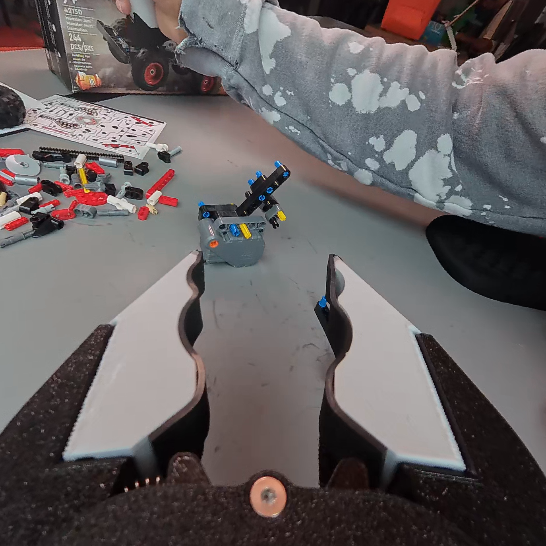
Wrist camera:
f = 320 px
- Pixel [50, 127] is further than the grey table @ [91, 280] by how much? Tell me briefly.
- Pixel [50, 127] is 4.7 in farther back.
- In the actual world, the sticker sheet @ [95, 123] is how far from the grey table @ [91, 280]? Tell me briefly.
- approx 9.6 in
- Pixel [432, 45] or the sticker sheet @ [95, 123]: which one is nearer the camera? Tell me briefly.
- The nearer one is the sticker sheet @ [95, 123].
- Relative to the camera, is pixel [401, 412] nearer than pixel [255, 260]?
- yes
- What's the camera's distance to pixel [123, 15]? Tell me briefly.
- Depth: 15.5 in.
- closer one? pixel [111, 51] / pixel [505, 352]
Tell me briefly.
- Pixel [505, 352] is closer to the camera.
